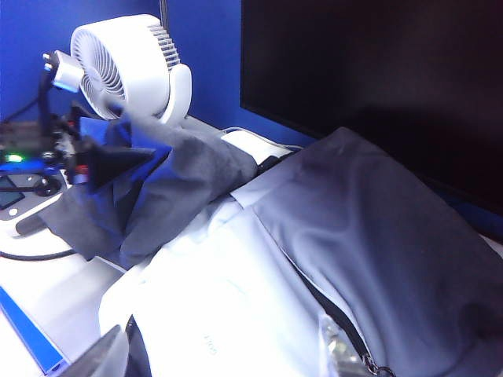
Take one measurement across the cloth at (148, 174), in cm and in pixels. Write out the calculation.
Actual size ~ 27.4 cm
Edge pixels: (64, 239), (205, 132)
Size in the image = sqrt((205 - 64)**2 + (239 - 132)**2) = 177 px
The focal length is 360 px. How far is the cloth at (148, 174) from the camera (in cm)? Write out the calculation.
Distance = focal length * actual size / size in the image = 360 * 27.4 / 177 = 55.7 cm
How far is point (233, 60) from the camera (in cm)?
83.4
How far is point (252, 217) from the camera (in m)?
0.50
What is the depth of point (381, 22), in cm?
45.2
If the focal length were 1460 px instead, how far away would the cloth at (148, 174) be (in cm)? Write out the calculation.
Distance = focal length * actual size / size in the image = 1460 * 27.4 / 177 = 226.0 cm
